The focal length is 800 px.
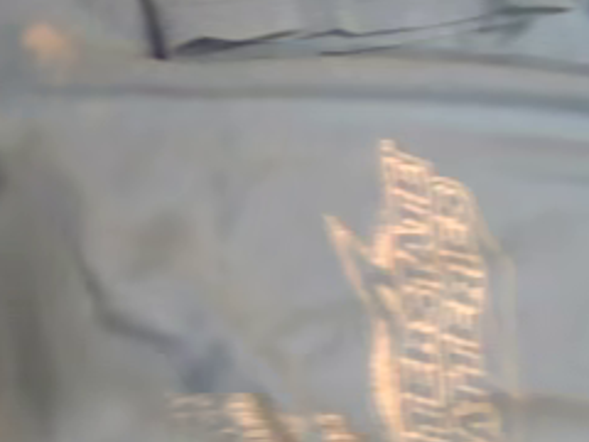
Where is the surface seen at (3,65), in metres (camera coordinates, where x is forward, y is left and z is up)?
(0.239, 0.091, 0.049)

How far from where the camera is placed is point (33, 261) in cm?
22.9

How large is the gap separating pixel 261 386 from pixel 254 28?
11.9cm

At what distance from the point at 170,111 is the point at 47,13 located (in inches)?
1.97

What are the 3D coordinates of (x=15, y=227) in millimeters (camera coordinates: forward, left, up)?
(229, 84, -2)

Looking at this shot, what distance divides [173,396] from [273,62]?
115 millimetres

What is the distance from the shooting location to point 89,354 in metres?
0.229

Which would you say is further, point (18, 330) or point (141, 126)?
point (141, 126)

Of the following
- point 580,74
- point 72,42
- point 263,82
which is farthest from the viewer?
point 580,74

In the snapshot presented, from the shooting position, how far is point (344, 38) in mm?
283

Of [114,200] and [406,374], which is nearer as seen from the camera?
[114,200]

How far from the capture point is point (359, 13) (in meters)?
0.287

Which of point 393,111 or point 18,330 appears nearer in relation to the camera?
point 18,330

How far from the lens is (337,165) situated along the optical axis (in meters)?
0.271

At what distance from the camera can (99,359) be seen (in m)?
0.229

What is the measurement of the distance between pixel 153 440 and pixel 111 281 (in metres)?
0.049

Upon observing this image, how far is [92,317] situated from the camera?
9.11 inches

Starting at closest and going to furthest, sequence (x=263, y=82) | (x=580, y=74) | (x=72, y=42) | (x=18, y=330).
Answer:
1. (x=18, y=330)
2. (x=72, y=42)
3. (x=263, y=82)
4. (x=580, y=74)

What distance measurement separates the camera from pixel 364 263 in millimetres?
267

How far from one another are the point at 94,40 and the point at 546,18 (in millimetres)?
169

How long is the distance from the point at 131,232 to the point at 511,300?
131 millimetres

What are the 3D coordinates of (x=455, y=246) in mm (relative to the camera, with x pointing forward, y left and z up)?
(280, -52, -9)

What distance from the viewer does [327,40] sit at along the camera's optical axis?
28.0 centimetres
